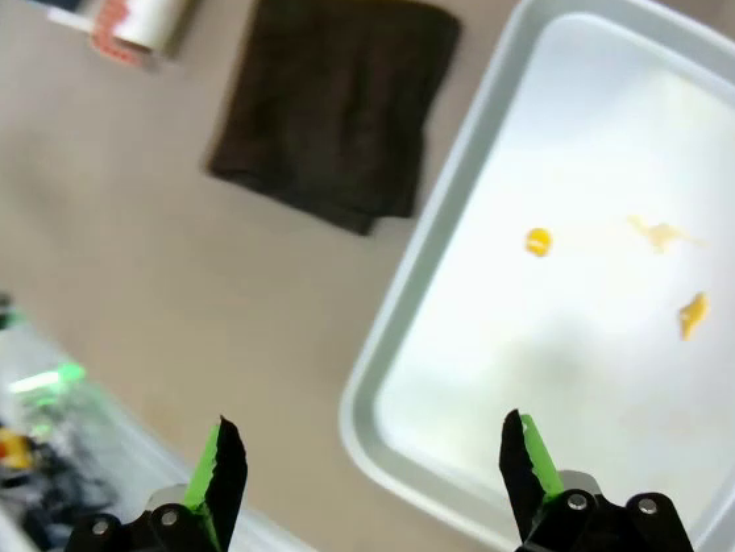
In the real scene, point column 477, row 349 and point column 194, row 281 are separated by 23.2 centimetres, point to point.
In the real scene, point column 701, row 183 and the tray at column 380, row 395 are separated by 25.6 centimetres, point to point.
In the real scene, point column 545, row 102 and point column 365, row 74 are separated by 12.3 centimetres, point to point.
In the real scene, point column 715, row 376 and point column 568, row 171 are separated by 16.4 centimetres, point to point.
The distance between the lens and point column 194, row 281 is 38.1 centimetres.
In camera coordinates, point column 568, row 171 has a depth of 27.8 centimetres.
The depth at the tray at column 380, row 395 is 31.8 centimetres.
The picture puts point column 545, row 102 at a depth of 28.0 centimetres.
